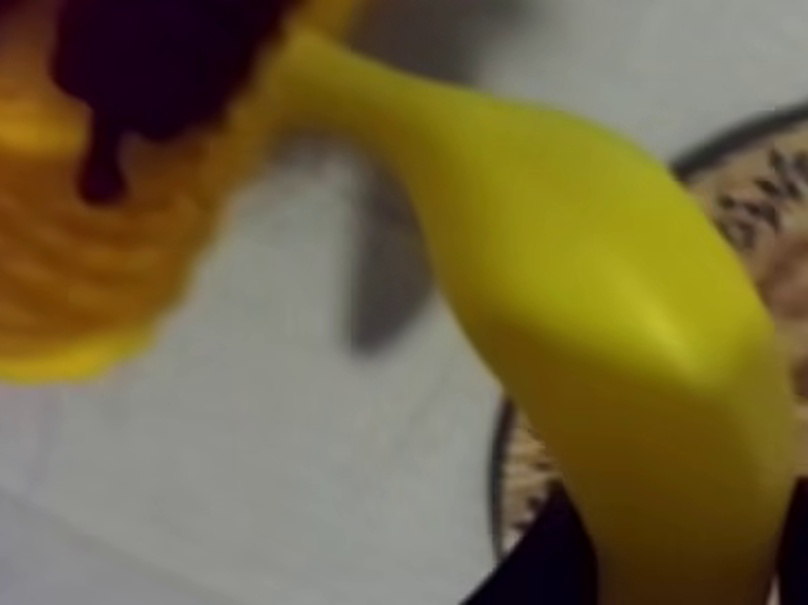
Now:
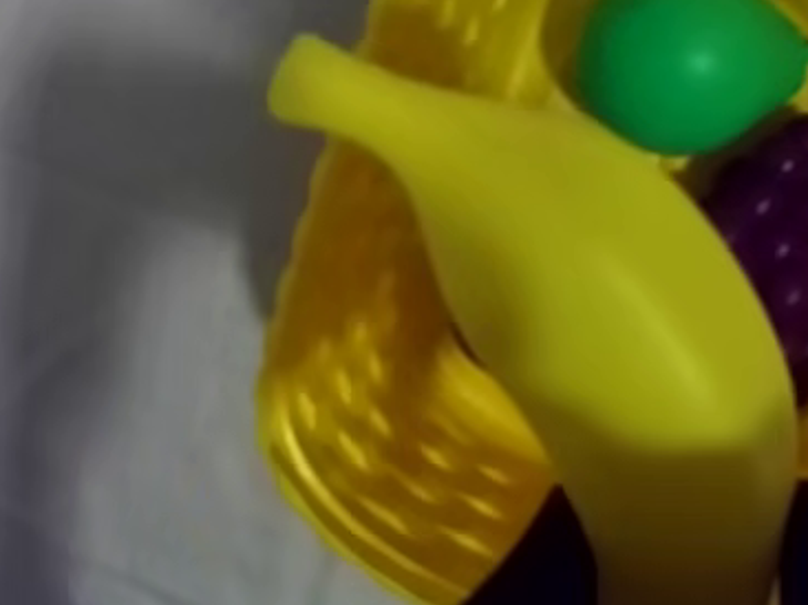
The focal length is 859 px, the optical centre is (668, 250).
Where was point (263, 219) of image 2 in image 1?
out of view
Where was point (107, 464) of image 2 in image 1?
out of view
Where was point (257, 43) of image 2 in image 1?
out of view
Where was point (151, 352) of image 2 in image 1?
out of view
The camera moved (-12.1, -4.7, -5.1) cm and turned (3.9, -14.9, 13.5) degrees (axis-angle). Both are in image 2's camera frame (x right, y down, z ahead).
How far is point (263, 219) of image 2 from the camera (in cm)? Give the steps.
Match in image 1: out of view, so can't triangulate
Depth by eye ≈ 31.9 cm
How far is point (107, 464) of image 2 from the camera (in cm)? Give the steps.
Match in image 1: out of view, so can't triangulate
Depth by eye ≈ 33.3 cm
